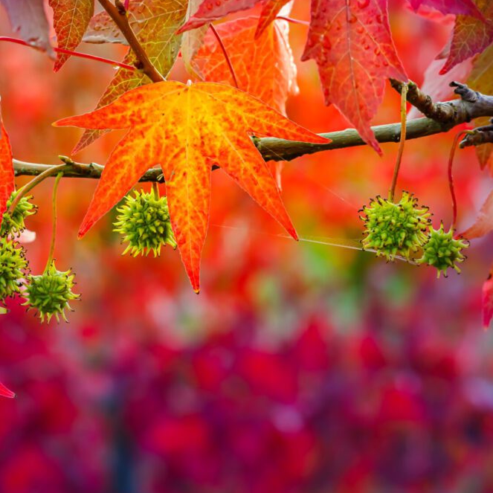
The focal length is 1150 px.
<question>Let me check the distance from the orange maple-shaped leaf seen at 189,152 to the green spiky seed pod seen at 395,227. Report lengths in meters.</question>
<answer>0.094 m</answer>
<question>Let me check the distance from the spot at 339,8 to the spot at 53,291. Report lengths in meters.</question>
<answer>0.174 m</answer>
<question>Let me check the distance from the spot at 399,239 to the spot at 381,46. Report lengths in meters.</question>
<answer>0.091 m</answer>
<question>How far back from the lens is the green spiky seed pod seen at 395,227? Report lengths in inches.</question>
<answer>19.3 in</answer>
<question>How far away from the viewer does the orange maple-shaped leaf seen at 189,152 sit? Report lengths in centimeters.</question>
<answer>48.1 cm</answer>
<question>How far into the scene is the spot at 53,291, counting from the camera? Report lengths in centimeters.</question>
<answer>49.8 cm</answer>
